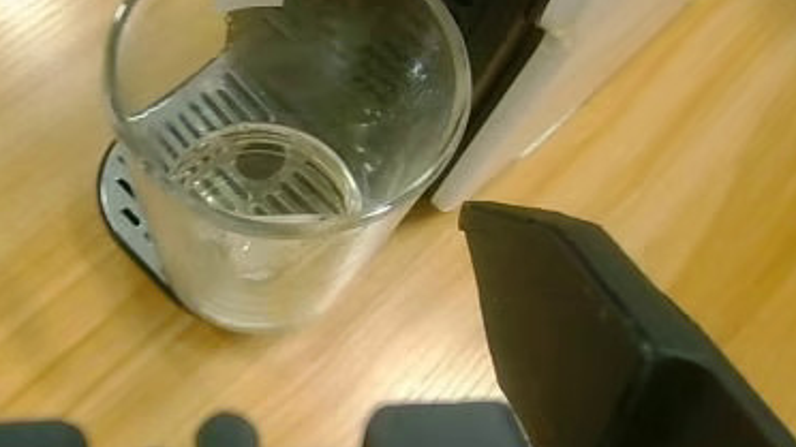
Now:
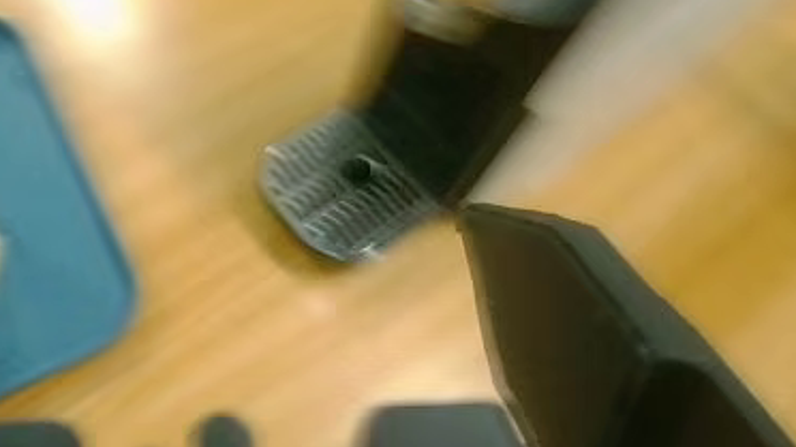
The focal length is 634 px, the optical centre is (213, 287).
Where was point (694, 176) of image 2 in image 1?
[748, 106]
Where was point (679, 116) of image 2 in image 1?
[713, 20]
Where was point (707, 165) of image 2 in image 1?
[763, 88]
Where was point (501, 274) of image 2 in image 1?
on the gripper
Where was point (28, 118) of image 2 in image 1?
out of view
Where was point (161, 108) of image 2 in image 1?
out of view
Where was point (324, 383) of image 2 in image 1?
out of view
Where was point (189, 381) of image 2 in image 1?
out of view
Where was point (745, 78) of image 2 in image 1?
out of view
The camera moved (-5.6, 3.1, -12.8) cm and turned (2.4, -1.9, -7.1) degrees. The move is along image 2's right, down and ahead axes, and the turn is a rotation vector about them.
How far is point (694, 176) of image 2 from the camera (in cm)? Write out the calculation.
In image 1: (748, 106)
Lens distortion: small
With the camera's turn undone = (748, 106) rotated by (-2.4, 1.9, 7.1) degrees = (797, 199)
Disparity in x = 797 - 694 = 103 px
Pixels from centre = 797 - 213 = 584 px
Depth = (focal length * move right - pixels from centre * move ahead) / disparity = (634 * (-5.6) - 584 * (-12.8)) / 103 = (-3550.4 - (-7475.2)) / 103 = 3924.8 / 103 = 38.1 cm
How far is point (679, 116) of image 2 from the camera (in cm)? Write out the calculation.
In image 1: (713, 20)
Lens distortion: small
With the camera's turn undone = (713, 20) rotated by (-2.4, 1.9, 7.1) degrees = (769, 109)
Disparity in x = 769 - 679 = 90 px
Pixels from centre = 769 - 213 = 556 px
Depth = (focal length * move right - pixels from centre * move ahead) / disparity = (634 * (-5.6) - 556 * (-12.8)) / 90 = (-3550.4 - (-7116.8)) / 90 = 3566.4 / 90 = 39.6 cm
